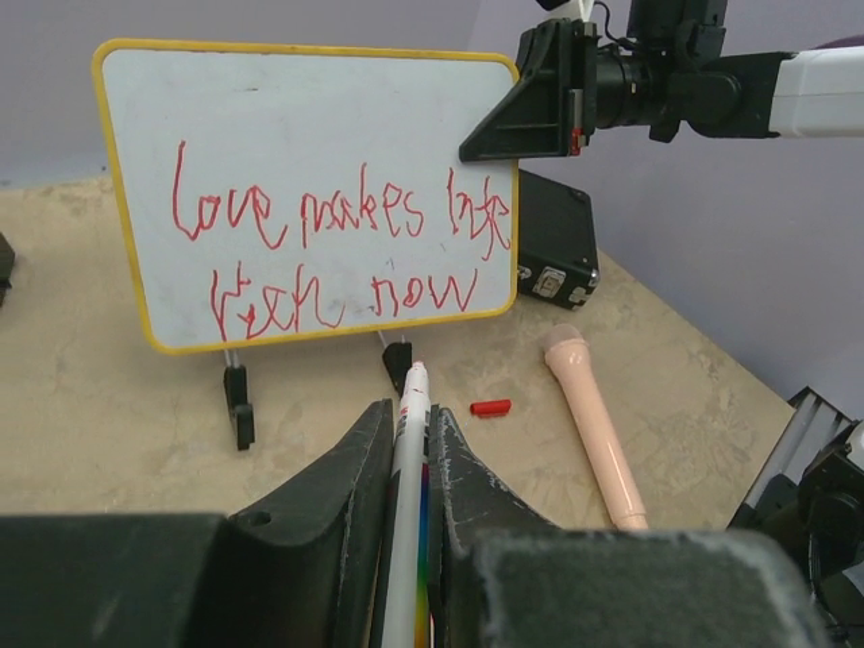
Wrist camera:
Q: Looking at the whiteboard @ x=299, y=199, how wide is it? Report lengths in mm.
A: Around 205 mm, I'd say.
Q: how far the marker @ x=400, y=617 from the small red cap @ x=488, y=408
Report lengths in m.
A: Somewhere around 0.433 m.
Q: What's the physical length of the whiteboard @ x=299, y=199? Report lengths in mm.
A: Best guess, 294 mm.
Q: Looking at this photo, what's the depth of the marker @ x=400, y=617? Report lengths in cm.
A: Maybe 8.5 cm.
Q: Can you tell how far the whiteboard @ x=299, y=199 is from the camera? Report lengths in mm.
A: It's roughly 382 mm from the lens.
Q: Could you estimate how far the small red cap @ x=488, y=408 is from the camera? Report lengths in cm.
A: The depth is 51.4 cm.
